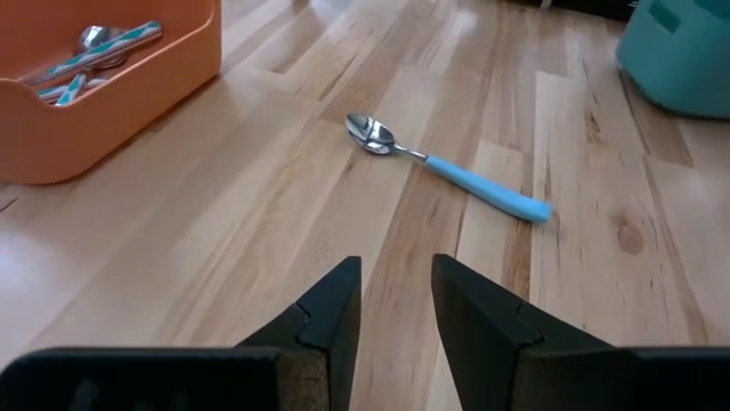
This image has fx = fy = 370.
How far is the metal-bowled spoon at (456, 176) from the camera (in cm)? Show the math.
Physical span ≈ 15.3 cm
Edges: (346, 123), (546, 220)
Span in the image = √((546 − 346)² + (220 − 123)²) = 222 px
Distance from the camera = focal length × physical span / span in the image = 370 × 15.3 / 222 = 25.5 cm
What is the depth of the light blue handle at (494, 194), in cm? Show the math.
Physical span ≈ 8.6 cm
Edges: (427, 165), (548, 217)
Span in the image = √((548 − 427)² + (217 − 165)²) = 132 px
Distance from the camera = focal length × physical span / span in the image = 370 × 8.6 / 132 = 24.1 cm
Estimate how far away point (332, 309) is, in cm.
7.0
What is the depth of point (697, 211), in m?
0.266
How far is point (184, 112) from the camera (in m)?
0.280
